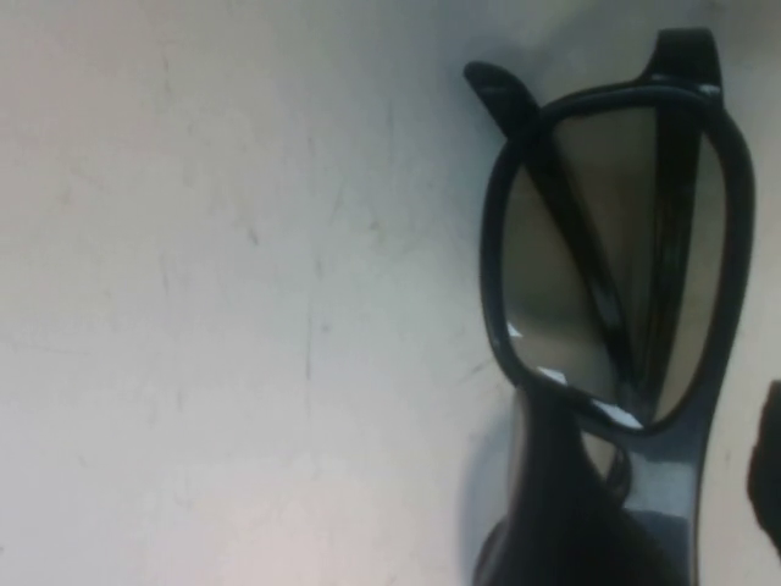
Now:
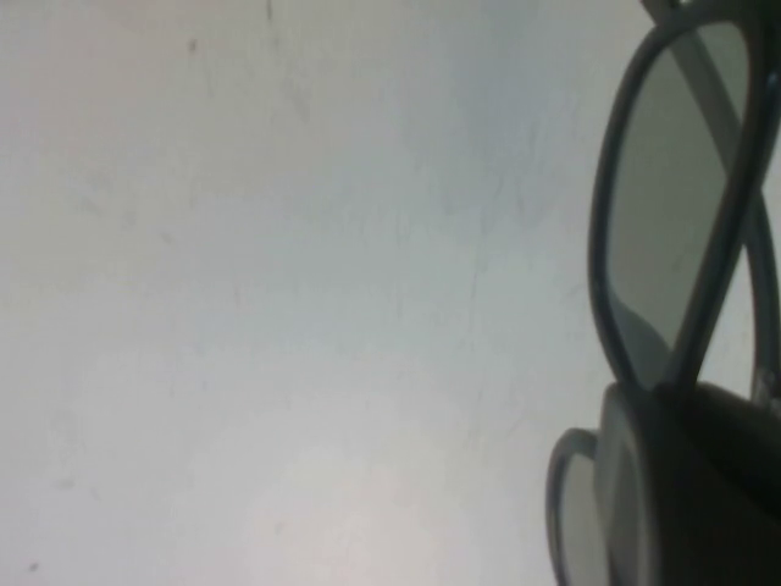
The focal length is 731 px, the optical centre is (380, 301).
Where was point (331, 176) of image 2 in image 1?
[27, 150]
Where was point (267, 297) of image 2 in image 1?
out of view
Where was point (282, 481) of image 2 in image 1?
out of view
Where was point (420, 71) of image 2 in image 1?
out of view
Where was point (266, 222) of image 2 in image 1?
out of view
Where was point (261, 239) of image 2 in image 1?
out of view
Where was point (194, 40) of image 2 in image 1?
out of view
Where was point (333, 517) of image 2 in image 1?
out of view
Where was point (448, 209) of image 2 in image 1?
[251, 213]
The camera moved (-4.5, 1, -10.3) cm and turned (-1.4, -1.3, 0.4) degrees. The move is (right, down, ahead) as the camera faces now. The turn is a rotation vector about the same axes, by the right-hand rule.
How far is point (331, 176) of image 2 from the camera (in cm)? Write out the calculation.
Same point in image 1: (27, 150)
Lens distortion: small
With the camera's turn undone = (27, 150) rotated by (1.4, 1.3, -0.4) degrees = (44, 135)
Parallax in x = 44 - 331 = -287 px
Pixels from centre = 44 - 380 = -336 px
Depth = (focal length * move right - pixels from centre * move ahead) / parallax = (731 * (-4.5) - (-336) * (-10.3)) / (-287) = (-3289.5 - 3460.8) / (-287) = -6750.3 / (-287) = 23.5 cm
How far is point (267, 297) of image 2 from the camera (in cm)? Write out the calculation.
Same point in image 1: out of view, so can't triangulate
Estimated depth ~ 24.9 cm
